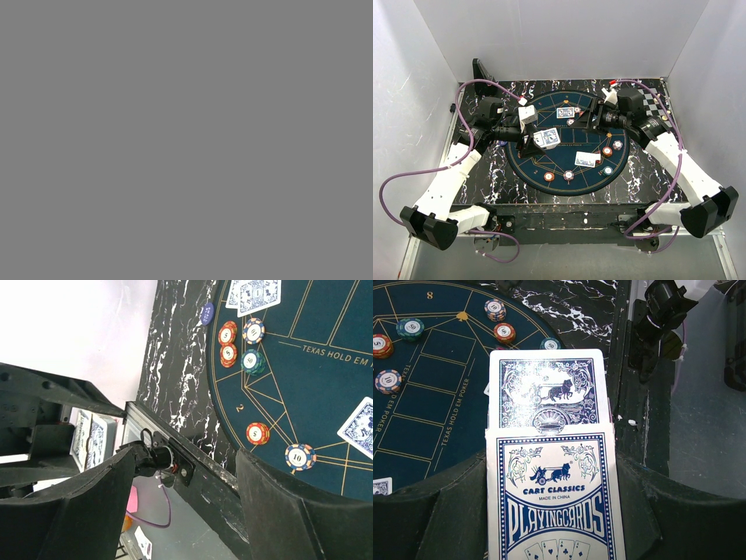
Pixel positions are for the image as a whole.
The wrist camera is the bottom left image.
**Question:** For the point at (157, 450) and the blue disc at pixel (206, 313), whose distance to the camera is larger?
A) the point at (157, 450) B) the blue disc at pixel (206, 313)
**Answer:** A

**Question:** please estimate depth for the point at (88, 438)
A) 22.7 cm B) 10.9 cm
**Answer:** A

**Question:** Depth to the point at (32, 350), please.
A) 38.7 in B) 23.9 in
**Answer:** B

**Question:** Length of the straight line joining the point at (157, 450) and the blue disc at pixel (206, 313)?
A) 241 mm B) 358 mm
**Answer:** B

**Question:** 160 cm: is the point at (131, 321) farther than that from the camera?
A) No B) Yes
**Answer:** A

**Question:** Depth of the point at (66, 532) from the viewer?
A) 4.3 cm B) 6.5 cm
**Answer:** B

